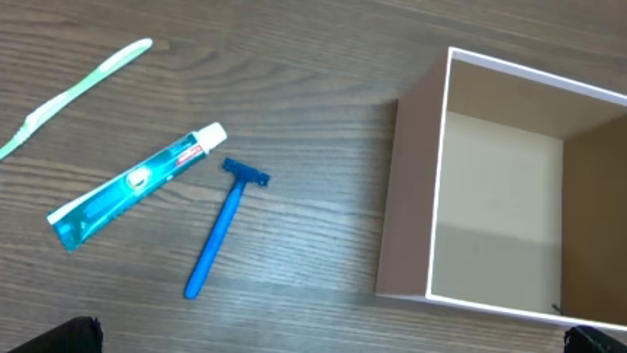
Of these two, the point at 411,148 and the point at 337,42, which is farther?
the point at 337,42

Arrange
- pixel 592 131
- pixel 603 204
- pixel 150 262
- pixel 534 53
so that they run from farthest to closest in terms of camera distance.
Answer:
1. pixel 534 53
2. pixel 592 131
3. pixel 603 204
4. pixel 150 262

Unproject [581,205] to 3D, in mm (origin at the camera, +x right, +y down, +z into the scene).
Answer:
(253, 27, 432)

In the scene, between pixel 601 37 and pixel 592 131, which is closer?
pixel 592 131

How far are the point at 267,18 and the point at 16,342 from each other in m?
0.33

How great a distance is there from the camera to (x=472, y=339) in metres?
0.41

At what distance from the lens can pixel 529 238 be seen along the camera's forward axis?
44.1cm

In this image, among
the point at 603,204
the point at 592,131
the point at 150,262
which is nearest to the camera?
the point at 150,262

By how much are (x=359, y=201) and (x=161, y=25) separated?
23.2 centimetres

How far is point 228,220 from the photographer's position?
0.38m

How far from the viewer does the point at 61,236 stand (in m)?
0.36

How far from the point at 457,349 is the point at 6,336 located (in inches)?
13.80

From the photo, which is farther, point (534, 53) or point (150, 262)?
point (534, 53)

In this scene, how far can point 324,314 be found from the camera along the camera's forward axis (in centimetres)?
38.8

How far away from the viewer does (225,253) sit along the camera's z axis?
38.4 cm

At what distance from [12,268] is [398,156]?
1.027ft

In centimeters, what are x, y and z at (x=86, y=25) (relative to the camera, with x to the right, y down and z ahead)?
(-19.2, -12.8, 40.6)

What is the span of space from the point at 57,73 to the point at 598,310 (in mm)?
492

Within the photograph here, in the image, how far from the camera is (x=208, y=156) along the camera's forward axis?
15.73 inches

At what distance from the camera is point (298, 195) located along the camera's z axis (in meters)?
0.41

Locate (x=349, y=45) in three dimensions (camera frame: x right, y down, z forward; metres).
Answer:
(0.035, -0.125, 0.451)

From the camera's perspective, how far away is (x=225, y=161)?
392 millimetres

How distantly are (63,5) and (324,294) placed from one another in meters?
0.33
